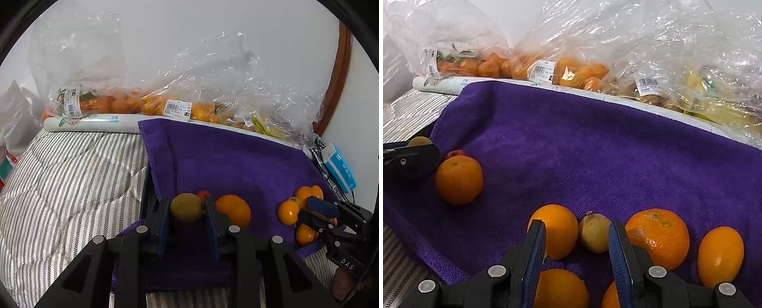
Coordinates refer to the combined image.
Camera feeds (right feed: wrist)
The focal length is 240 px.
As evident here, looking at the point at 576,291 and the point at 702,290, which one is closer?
the point at 702,290

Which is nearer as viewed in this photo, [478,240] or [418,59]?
[478,240]

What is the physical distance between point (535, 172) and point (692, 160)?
0.145 metres

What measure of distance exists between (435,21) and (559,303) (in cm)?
39.7

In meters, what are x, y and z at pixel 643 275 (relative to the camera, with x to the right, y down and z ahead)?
(0.025, 0.043, 0.073)

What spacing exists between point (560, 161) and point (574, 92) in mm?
92

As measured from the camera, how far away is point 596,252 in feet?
0.452

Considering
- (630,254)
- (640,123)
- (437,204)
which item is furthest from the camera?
(640,123)

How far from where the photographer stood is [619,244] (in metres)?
0.093

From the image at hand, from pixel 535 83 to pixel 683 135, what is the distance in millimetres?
193

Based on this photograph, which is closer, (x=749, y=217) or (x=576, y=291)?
(x=576, y=291)

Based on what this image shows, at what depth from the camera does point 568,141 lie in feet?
0.780

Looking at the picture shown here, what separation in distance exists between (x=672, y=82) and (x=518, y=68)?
0.249m

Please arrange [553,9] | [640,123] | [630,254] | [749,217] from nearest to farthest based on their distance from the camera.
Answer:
[630,254], [749,217], [640,123], [553,9]

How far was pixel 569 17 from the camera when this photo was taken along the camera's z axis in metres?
0.328

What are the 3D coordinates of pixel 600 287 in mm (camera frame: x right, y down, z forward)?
(17, 79, 123)

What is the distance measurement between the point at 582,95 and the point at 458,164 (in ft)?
0.481

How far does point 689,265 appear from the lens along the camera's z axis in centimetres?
12.9

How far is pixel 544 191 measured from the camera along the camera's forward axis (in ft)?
0.609

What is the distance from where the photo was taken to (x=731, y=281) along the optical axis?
0.335 ft

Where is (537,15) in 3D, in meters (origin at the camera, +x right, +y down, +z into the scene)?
(-0.064, -0.254, 0.374)

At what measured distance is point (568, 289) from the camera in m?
0.100

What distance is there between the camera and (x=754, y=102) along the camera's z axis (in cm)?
18.5
